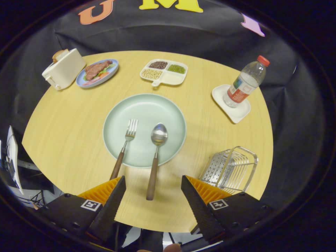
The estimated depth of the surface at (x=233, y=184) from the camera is 0.220 meters.
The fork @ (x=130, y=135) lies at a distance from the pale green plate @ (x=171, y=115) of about 0.119 meters.
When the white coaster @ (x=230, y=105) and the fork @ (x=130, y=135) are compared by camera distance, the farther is the white coaster.
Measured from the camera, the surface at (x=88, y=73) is 0.323 meters away.
